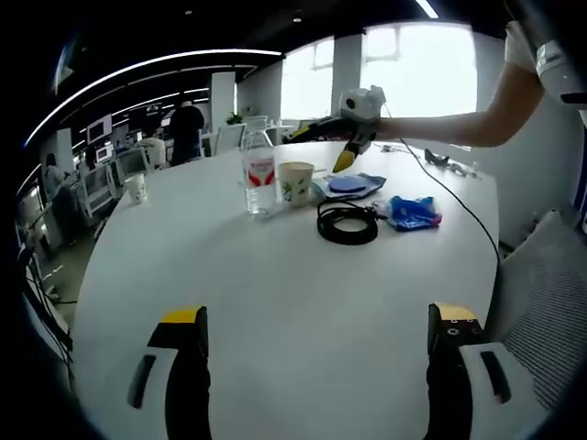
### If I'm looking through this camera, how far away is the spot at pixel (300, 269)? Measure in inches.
9.7 inches

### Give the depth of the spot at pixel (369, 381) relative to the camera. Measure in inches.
4.8 inches

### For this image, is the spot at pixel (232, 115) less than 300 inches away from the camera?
yes

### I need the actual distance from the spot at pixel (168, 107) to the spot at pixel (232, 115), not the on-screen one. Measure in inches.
134.6 inches

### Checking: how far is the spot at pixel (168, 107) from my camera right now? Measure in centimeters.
390.8 centimeters

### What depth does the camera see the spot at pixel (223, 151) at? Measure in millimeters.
1904 millimeters

